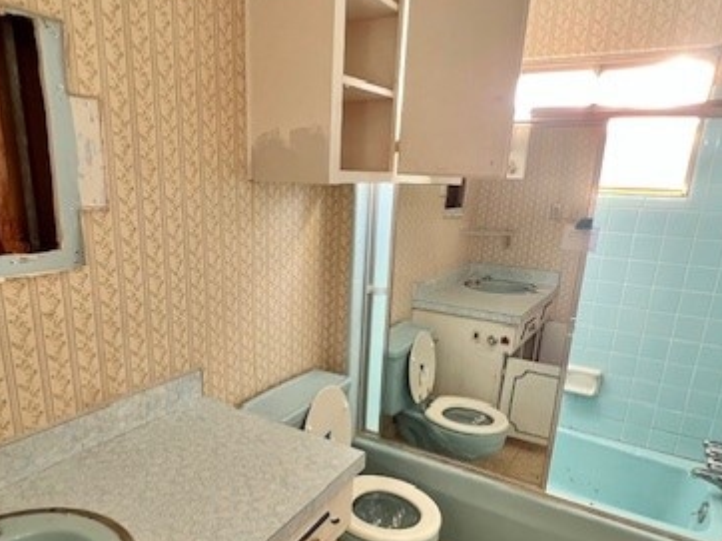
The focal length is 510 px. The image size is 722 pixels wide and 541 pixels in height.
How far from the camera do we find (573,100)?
8.62 feet

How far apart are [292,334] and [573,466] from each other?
175cm

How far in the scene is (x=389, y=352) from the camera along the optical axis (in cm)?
227

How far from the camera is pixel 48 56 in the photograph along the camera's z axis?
3.13 feet

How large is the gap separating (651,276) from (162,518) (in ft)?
8.38

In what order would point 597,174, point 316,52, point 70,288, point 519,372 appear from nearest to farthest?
point 70,288 → point 316,52 → point 597,174 → point 519,372

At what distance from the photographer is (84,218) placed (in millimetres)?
1043

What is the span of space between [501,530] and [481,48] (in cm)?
167

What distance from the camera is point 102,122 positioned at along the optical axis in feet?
3.48

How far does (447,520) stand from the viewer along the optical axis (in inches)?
78.8

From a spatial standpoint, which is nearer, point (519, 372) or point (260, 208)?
point (260, 208)

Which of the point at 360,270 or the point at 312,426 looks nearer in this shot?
the point at 312,426

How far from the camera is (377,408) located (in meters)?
2.24

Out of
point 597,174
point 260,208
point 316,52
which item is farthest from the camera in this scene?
point 597,174

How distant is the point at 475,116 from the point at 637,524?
57.3 inches

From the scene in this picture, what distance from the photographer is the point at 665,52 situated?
2317 mm

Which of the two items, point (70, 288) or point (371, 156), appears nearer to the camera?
point (70, 288)

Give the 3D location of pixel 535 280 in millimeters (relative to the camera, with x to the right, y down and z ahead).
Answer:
(931, 73, 2829)

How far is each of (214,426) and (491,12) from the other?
1349 millimetres

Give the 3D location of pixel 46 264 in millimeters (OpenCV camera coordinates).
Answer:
(-621, -8, 974)

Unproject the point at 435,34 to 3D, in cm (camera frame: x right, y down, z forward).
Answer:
(21, -68, 161)

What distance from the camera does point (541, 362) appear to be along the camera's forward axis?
2395 millimetres

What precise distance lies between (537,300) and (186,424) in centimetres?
191
